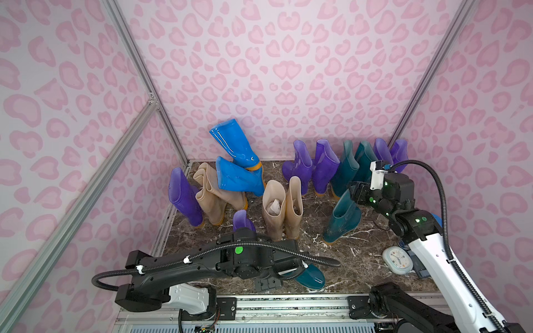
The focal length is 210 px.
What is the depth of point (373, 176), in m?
0.639
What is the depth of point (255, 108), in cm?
102.4
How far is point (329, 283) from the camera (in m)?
0.810
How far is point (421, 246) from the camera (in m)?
0.457
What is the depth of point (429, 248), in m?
0.448
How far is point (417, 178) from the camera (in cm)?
100.7
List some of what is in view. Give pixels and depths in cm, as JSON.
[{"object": "beige rain boot lying", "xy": [274, 194], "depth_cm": 83.4}, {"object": "beige rain boot upright", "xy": [294, 212], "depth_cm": 70.3}, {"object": "white alarm clock", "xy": [395, 260], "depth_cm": 83.2}, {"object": "aluminium base rail", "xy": [294, 313], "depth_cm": 74.2}, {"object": "aluminium diagonal beam", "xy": [143, 114], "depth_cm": 86.4}]
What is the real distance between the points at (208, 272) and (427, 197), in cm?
99.1
